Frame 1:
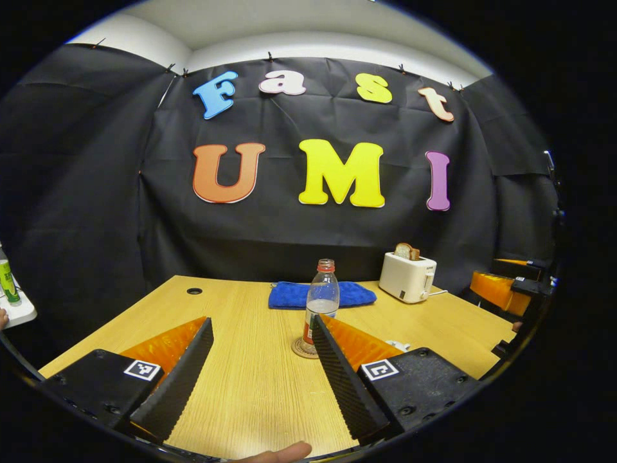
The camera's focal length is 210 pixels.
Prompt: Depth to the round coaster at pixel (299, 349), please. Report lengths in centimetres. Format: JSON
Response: {"result_cm": 34.0}

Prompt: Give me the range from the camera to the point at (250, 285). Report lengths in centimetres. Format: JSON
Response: {"result_cm": 68.8}

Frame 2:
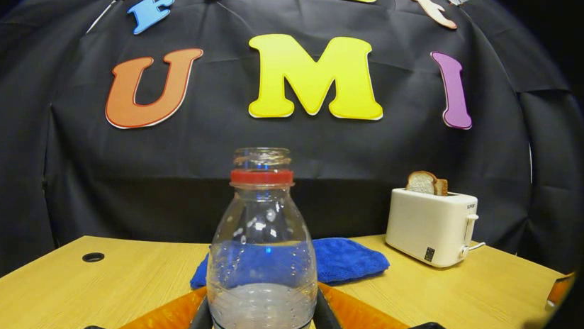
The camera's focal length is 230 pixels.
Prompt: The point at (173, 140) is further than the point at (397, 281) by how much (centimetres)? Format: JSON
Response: {"result_cm": 17.3}

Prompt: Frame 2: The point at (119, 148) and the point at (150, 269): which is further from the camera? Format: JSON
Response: {"result": "point at (119, 148)"}

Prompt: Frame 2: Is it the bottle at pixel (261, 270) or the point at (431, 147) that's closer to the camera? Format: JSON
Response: {"result": "bottle at pixel (261, 270)"}

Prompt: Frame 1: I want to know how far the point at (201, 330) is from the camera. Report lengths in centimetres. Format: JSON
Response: {"result_cm": 10.6}

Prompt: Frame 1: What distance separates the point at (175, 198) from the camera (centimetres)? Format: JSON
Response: {"result_cm": 66.0}

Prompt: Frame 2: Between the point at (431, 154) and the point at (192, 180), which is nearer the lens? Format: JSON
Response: {"result": "point at (192, 180)"}

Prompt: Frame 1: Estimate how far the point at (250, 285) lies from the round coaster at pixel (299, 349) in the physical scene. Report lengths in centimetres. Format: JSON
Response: {"result_cm": 40.1}

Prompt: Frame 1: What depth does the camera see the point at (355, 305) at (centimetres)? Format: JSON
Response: {"result_cm": 57.8}

